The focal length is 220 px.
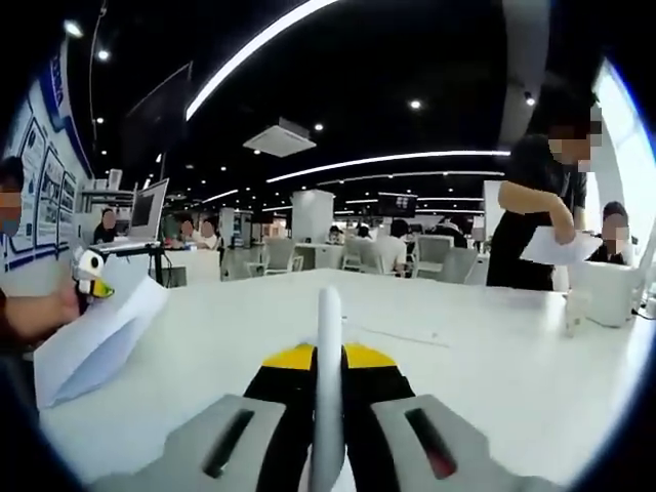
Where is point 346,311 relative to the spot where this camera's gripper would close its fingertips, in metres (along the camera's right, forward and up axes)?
(0.033, 0.377, -0.093)

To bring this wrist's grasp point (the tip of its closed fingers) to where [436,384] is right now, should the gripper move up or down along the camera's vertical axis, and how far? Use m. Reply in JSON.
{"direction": "down", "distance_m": 0.113}

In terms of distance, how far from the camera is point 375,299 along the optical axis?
609 mm

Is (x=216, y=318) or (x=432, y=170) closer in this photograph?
(x=216, y=318)

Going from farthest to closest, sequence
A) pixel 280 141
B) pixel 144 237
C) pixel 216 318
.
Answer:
pixel 280 141 > pixel 144 237 > pixel 216 318

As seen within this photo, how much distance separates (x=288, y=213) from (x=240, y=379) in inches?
214.92

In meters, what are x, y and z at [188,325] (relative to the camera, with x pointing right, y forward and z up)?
(-0.276, 0.342, -0.150)

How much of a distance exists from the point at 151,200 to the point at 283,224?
15.644ft

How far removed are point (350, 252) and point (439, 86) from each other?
9.462ft

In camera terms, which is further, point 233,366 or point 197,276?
point 197,276

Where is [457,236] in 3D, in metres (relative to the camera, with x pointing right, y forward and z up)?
(1.390, 2.029, 0.142)

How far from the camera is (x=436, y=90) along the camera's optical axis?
2.008 metres

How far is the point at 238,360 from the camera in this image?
0.260 m

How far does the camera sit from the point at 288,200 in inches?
213.52

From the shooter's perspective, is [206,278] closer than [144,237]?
No

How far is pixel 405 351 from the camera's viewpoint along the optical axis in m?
0.304

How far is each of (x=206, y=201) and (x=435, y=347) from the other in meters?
6.119

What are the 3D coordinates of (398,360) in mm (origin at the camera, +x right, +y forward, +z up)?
(103, 278, -164)

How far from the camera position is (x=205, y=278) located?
1.868m

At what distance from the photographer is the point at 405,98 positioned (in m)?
2.306

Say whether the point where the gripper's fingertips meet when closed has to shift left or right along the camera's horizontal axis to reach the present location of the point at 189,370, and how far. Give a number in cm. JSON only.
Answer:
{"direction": "left", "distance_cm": 19.4}

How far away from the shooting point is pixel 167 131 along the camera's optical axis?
0.542 metres

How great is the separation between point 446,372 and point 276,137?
11.279 feet

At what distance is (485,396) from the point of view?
15.7 centimetres

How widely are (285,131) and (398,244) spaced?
7.321 ft

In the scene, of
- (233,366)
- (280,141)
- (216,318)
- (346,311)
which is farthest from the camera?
(280,141)

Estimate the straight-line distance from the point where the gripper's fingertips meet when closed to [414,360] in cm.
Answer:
21.6
